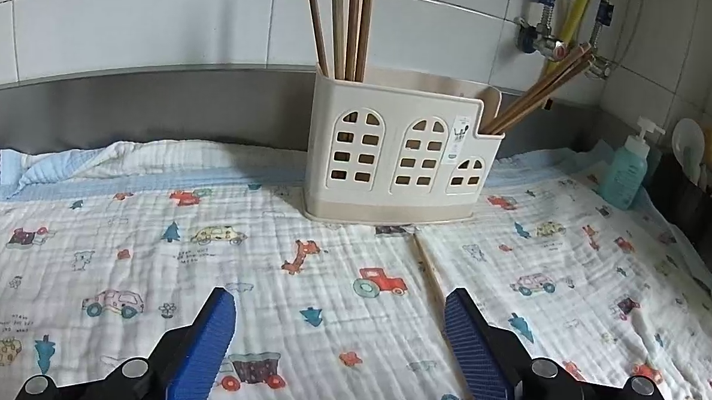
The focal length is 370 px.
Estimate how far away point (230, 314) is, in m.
0.111
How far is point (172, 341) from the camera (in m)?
0.083
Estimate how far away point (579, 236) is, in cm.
39.5
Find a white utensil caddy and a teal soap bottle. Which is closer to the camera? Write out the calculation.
White utensil caddy: at (396, 147), depth: about 32.4 cm
Teal soap bottle: at (620, 187), depth: about 48.7 cm
Comparison: 32.4 < 48.7
Closer to the camera: white utensil caddy
